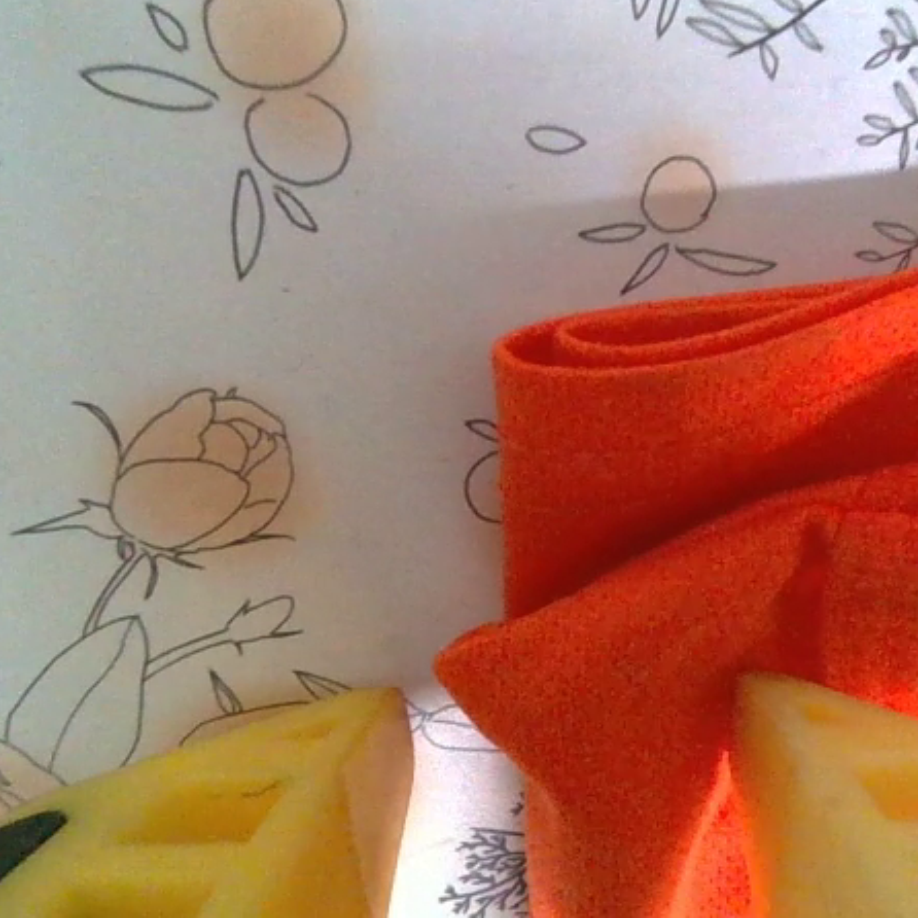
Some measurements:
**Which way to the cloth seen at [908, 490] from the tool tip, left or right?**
right

